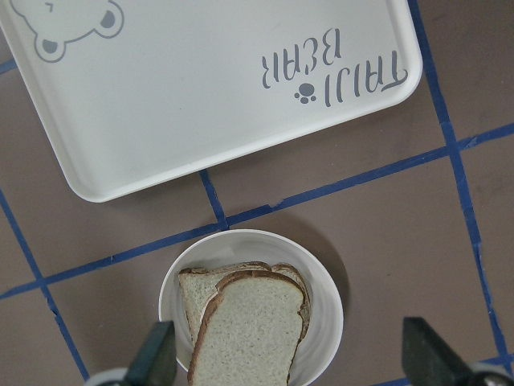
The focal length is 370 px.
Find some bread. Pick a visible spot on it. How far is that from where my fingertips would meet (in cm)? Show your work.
Where the fingertips would meet: pixel (286, 327), depth ≈ 16.0 cm
Bread: pixel (252, 322), depth ≈ 38.0 cm
Forward = object depth − fingertip depth = 38.0 − 16.0 = 22.0 cm
Right of the fingertips ≈ -1.8 cm
Down from the fingertips ≈ 7.3 cm
Distance = √(forward² + right² + down²) = √(22.0² + (-1.8)² + 7.3²) = 23.2 cm
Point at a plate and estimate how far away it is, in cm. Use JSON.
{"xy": [230, 247], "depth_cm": 40.4}
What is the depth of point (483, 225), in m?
0.377
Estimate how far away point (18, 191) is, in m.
0.431
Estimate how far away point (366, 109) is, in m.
0.359
